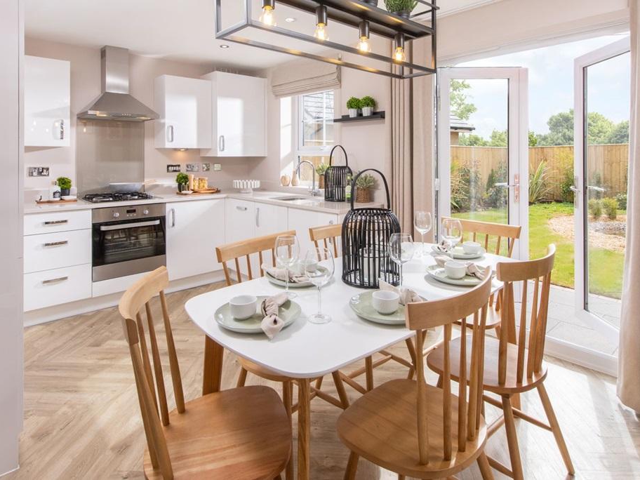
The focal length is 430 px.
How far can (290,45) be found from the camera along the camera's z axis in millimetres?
4089

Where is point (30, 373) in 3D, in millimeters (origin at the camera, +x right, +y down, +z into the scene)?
(-1803, 832, 2675)

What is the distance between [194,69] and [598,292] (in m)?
4.45

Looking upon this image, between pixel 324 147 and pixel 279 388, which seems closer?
pixel 279 388

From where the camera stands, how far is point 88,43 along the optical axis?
3.96 m

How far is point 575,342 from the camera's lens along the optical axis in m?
3.17

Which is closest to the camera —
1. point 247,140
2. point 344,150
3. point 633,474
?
point 633,474

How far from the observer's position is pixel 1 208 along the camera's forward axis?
5.59ft

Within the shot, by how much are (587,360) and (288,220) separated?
98.1 inches

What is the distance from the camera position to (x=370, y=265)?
1.87 meters

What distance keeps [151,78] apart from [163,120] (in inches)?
20.0

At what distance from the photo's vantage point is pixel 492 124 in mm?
3641

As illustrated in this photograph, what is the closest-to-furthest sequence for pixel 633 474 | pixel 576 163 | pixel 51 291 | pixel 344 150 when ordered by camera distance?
pixel 633 474 < pixel 576 163 < pixel 51 291 < pixel 344 150

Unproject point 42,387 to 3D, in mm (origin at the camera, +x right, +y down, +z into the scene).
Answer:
(-1617, 860, 2503)

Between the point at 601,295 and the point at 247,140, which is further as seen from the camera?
the point at 247,140

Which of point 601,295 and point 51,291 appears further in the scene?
point 51,291

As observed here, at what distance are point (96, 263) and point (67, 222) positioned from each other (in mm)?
433

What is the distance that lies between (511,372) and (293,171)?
142 inches

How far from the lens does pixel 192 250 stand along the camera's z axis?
4.44m

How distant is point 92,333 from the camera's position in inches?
132

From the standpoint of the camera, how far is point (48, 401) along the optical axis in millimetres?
2362

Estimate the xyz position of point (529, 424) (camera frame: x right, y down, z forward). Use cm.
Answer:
(106, 93, 222)

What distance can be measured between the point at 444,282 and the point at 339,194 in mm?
2216
